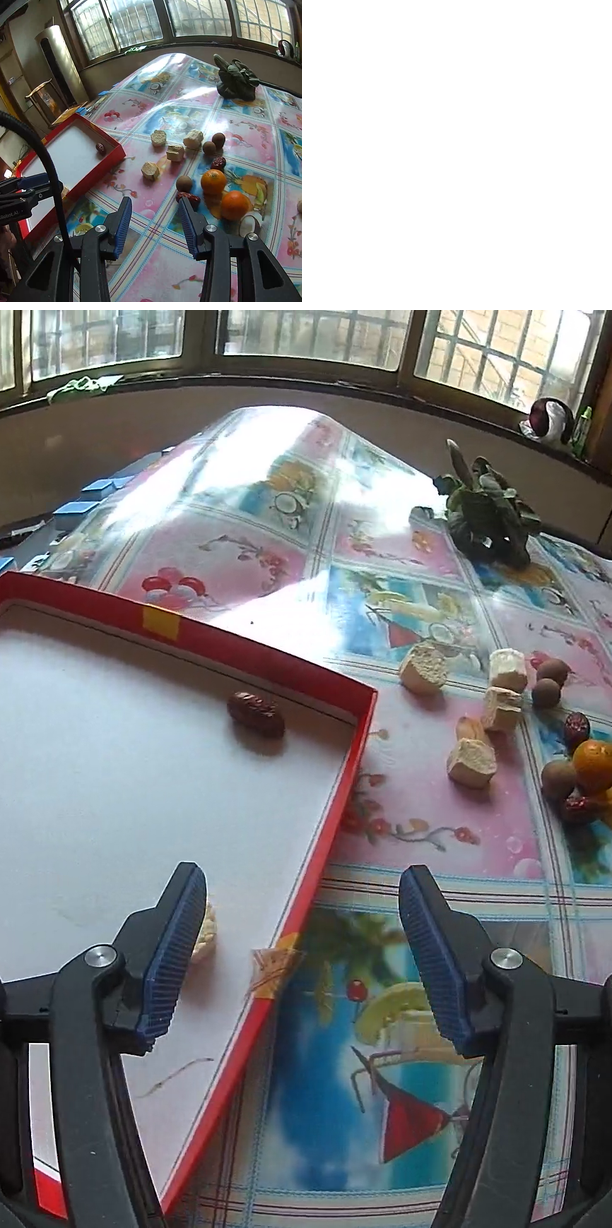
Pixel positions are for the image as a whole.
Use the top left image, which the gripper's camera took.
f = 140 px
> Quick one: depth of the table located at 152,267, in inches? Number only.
4.8
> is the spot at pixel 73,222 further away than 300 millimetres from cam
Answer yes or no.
No
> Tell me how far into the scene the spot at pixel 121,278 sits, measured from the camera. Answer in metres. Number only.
0.115
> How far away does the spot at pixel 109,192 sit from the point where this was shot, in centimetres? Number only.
21.1
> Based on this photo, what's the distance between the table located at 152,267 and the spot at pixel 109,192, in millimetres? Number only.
128
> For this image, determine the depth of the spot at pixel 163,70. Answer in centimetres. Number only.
43.9
